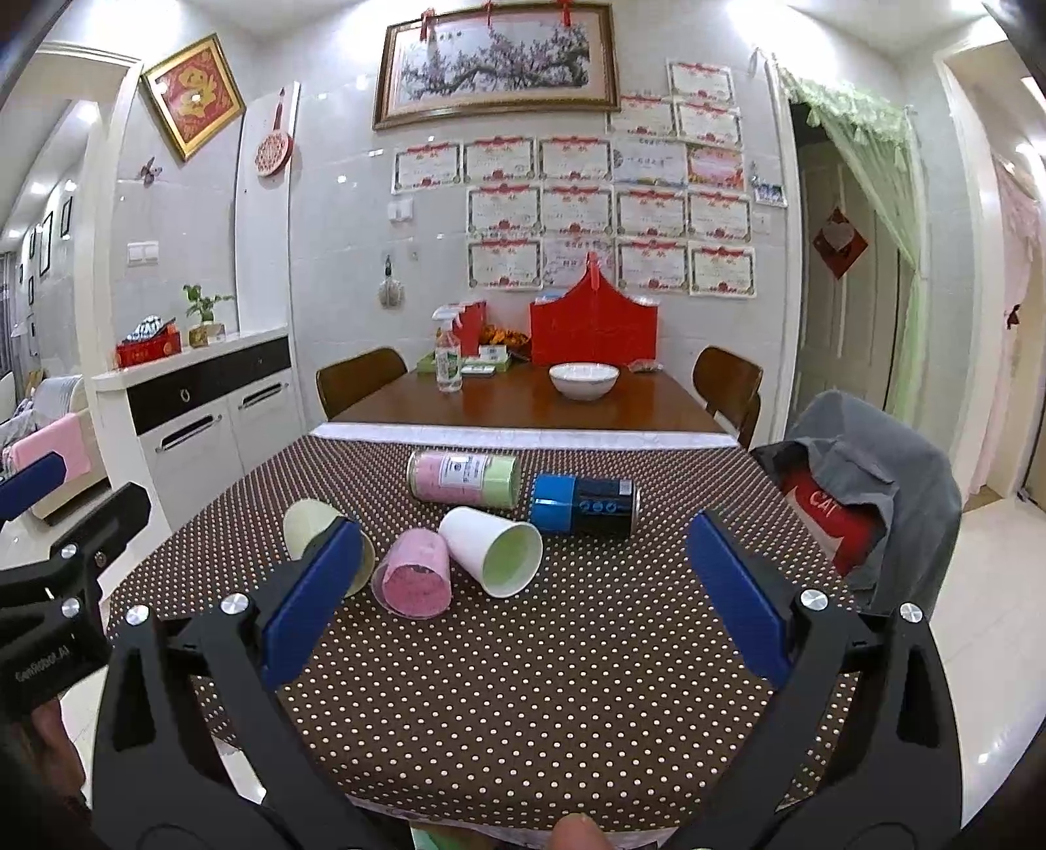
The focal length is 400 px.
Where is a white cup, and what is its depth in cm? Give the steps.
Position in the image: (510, 559)
Endpoints: (446, 543), (538, 567)
Size in pixels = sqrt((538 - 446)^2 + (567 - 543)^2) = 95 px
Actual size ≈ 9.2 cm
Depth = focal length * actual size / size in pixels = 400 * 9.2 / 95 = 38.7 cm
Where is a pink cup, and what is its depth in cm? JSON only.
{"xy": [412, 577], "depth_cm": 31.4}
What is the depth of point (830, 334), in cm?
184.6
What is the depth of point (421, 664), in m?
0.272
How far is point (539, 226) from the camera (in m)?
1.353
